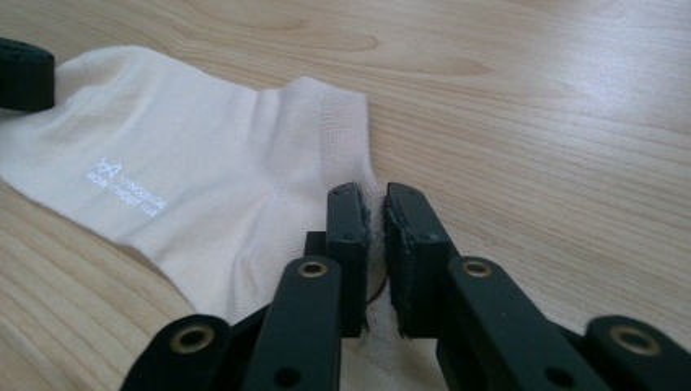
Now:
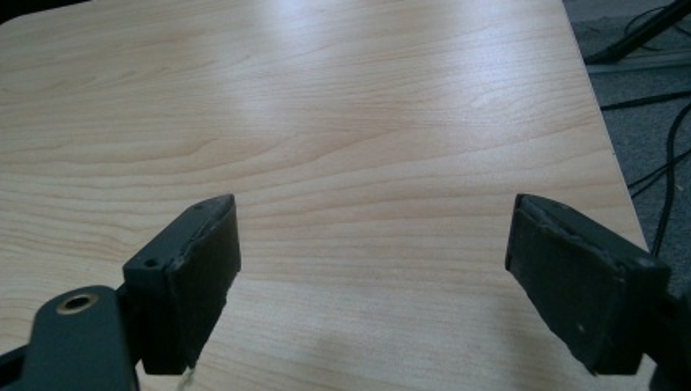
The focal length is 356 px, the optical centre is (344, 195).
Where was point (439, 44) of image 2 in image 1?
out of view
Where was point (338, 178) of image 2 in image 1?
out of view
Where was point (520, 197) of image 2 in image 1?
on the gripper
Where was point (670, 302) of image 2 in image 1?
on the gripper
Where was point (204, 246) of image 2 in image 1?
on the gripper
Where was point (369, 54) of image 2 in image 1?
out of view
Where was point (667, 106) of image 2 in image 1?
out of view
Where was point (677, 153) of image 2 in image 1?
out of view
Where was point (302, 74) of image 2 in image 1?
out of view
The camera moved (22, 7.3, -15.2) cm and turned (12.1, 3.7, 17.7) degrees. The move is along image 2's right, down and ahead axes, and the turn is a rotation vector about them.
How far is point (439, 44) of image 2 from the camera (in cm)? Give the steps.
In image 1: out of view, so can't triangulate
Depth ≈ 21.9 cm
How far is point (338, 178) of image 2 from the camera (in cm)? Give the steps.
In image 1: out of view, so can't triangulate
Depth ≈ 16.6 cm
